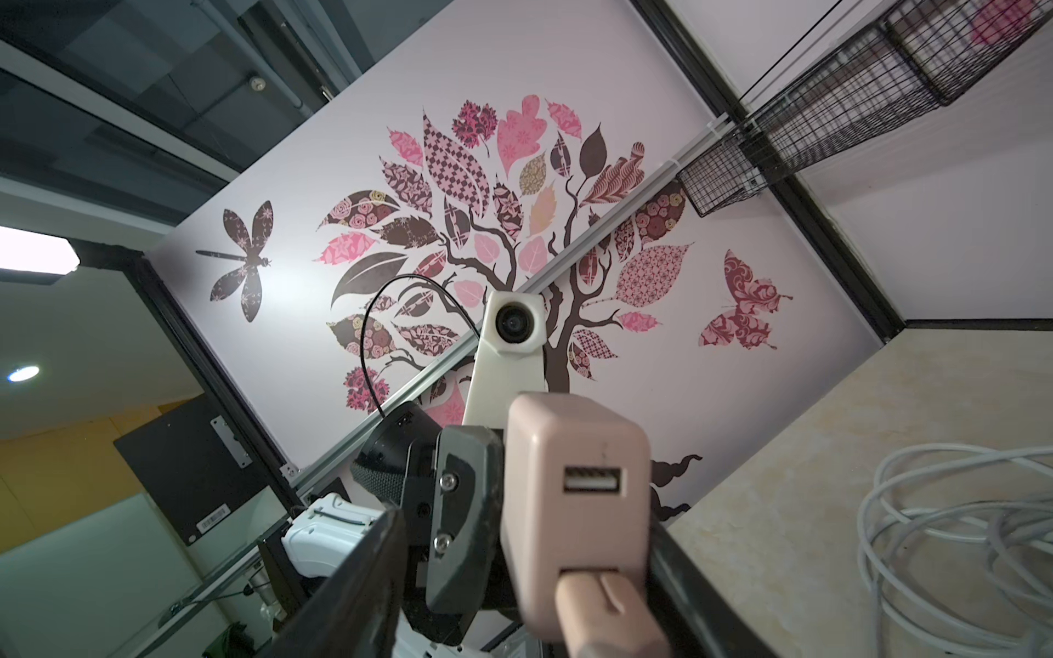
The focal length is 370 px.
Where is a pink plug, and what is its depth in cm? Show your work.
Pixel: (604, 616)
Endpoints: (558, 614), (652, 614)
Span in the image = 652 - 558 = 94 px
True span ≈ 1.7 cm
Depth = focal length × true span / span in the image = 370 × 1.7 / 94 = 6.7 cm
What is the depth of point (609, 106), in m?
0.696
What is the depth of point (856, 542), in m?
0.402
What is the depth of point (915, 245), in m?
0.568
